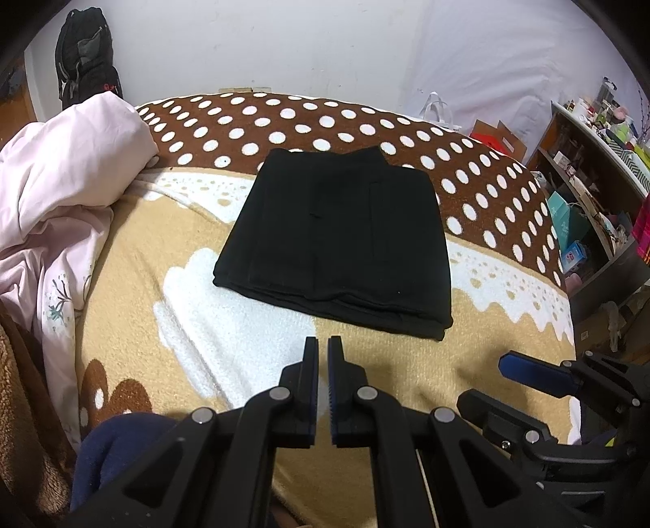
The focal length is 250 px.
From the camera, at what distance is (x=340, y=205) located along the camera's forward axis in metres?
0.258

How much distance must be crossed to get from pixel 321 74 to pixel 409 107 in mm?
394

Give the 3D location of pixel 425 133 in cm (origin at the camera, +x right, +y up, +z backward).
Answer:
(18.4, 25.7, -35.6)

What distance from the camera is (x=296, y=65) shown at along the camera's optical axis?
0.748 m

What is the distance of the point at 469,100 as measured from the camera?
702 millimetres

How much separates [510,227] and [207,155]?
1.586 ft

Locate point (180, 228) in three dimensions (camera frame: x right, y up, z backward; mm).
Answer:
(-169, 61, -263)

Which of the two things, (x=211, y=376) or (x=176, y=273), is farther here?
(x=176, y=273)

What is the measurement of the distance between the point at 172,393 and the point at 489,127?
4.266 ft

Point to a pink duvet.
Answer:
[61, 182]

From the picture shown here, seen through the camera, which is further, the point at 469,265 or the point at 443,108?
the point at 443,108

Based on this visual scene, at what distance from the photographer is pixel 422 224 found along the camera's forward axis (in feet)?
0.844

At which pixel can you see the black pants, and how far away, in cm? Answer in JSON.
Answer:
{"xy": [341, 240], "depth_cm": 24.0}

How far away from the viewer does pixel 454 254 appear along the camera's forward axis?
280mm

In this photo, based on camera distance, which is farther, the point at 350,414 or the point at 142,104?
the point at 142,104

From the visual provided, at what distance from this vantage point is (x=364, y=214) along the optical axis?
25.6 centimetres

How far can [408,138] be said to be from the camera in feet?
1.129

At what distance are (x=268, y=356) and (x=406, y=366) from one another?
12.6cm

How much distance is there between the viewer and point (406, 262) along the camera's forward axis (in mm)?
234
